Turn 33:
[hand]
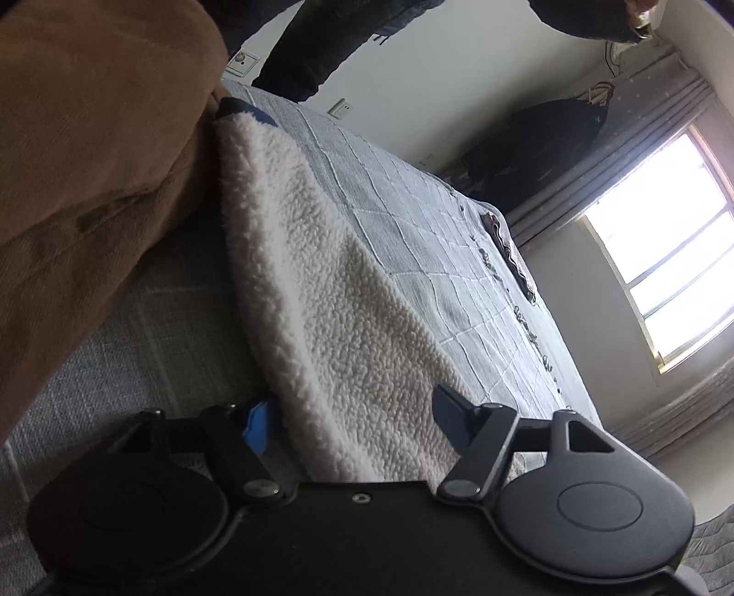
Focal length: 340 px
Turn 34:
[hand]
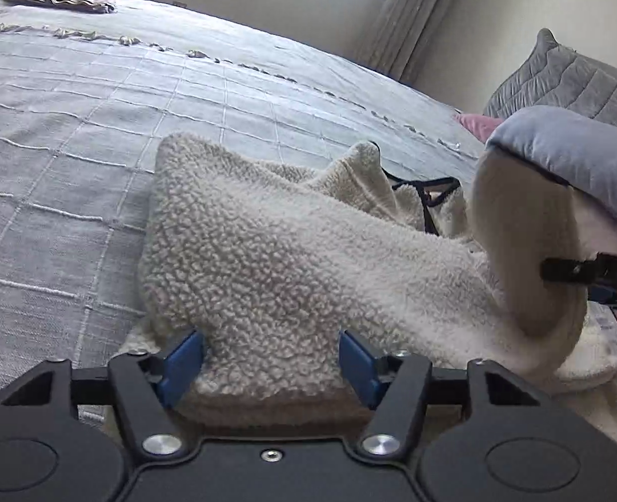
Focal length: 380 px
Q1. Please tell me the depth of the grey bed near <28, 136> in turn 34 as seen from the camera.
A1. approximately 9.8 inches

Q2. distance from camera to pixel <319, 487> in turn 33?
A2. approximately 2.4 inches

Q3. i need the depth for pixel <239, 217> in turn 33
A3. approximately 5.4 inches

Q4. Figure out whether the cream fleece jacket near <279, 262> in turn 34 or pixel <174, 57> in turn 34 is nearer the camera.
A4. the cream fleece jacket near <279, 262> in turn 34

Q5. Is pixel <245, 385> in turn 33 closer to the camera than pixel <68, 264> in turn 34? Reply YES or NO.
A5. YES

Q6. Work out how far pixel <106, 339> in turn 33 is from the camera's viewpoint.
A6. approximately 4.0 inches

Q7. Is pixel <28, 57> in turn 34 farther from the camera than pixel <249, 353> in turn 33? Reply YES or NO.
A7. YES

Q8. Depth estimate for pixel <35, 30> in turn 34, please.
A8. approximately 18.4 inches

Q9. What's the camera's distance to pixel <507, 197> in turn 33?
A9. approximately 78.1 inches

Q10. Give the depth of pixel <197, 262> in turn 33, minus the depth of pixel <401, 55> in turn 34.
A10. -79.4 inches

